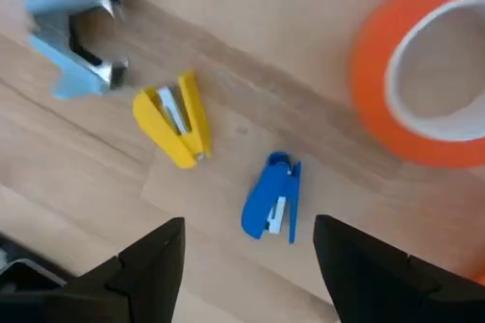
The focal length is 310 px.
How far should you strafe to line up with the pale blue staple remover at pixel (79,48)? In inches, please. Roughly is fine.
Left: 3 inches.
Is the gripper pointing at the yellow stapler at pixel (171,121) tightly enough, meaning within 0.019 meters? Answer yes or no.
No.
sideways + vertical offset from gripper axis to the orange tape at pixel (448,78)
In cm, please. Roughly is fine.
Right: 8 centimeters; up: 5 centimeters.
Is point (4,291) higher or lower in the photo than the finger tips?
Lower.
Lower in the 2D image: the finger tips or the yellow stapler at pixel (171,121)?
The finger tips.
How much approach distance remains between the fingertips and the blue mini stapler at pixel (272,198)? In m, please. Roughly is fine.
Roughly 0.03 meters.
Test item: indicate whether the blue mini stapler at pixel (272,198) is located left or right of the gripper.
Right.
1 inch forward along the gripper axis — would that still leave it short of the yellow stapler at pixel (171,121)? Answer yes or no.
Yes.
